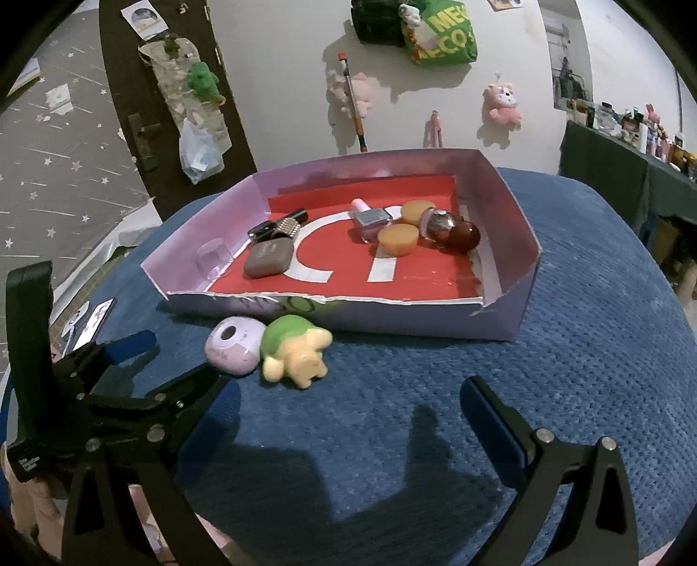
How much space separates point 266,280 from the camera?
0.830 ft

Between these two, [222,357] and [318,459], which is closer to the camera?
[318,459]

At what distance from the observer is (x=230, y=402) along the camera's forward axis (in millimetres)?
96

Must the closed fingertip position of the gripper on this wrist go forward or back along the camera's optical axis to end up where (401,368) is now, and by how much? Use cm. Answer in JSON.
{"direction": "forward", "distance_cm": 3.1}

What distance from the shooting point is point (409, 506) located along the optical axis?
3.94 inches

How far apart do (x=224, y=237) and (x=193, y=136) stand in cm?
94.1

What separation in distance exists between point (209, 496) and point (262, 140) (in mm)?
1664

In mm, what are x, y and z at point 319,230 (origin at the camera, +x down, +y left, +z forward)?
(-85, 35, 308)

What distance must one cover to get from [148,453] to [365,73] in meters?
1.488

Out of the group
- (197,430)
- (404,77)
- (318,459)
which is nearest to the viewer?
(197,430)

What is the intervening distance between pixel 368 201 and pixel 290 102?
4.207 ft

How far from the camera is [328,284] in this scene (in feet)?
0.752

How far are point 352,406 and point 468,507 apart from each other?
0.088 metres

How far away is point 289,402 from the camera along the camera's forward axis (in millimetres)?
157

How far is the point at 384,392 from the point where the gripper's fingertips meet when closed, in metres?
0.033

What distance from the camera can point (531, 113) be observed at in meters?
0.880

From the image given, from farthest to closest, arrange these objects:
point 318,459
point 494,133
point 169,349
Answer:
point 494,133
point 169,349
point 318,459

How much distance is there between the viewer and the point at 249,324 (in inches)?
7.26

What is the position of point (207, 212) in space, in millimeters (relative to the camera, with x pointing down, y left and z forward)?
(-112, 175, 284)

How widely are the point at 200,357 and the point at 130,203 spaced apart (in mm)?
832

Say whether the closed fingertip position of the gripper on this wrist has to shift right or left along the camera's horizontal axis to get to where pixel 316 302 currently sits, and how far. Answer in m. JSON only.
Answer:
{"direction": "left", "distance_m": 0.020}

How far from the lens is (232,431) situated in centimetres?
14.8

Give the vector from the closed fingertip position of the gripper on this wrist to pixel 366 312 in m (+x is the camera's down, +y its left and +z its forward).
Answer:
(-0.031, -0.009, 0.025)

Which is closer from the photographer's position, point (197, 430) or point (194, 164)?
point (197, 430)

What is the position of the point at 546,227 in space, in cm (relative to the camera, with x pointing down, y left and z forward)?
(-8.4, -22.1, 23.1)

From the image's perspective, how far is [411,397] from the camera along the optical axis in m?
0.144

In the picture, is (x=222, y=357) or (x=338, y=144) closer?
(x=222, y=357)
